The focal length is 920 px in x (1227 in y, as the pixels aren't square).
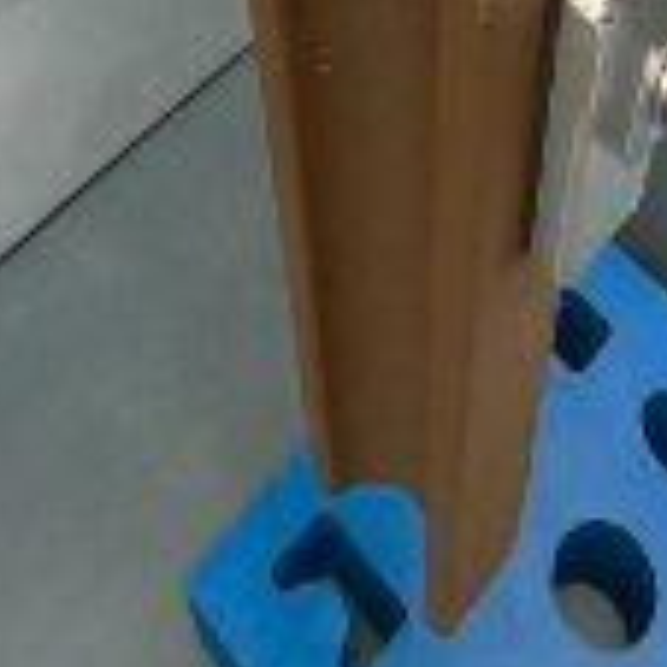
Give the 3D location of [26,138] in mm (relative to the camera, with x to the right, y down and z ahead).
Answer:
(-166, -80, 511)

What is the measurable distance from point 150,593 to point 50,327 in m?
0.128

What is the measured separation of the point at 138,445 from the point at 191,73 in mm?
185

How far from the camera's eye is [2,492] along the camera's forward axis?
1.486 feet

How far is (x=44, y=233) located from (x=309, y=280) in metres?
0.372

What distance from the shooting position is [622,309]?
42.5 centimetres

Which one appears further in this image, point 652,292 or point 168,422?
point 168,422

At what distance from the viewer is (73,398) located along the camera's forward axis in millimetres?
473

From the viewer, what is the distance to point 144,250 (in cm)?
51.2

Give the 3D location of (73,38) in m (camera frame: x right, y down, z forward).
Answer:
(-0.145, -0.125, 0.522)

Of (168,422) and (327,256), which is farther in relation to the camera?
(168,422)

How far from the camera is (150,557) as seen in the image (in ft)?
1.429

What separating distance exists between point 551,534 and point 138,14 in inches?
12.94

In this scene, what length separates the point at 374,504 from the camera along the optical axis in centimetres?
38.8

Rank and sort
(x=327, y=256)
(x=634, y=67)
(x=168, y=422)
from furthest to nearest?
(x=168, y=422) > (x=327, y=256) > (x=634, y=67)

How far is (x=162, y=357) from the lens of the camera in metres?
0.482

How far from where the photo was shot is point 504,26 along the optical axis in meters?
0.101

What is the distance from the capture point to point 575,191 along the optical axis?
11.8 cm

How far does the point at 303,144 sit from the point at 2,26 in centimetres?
39.9

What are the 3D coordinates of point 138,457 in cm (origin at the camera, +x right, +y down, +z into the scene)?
(-9.3, 4.4, 45.9)

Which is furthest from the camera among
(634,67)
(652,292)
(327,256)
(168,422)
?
(168,422)

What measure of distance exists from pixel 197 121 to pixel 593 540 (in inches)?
11.75
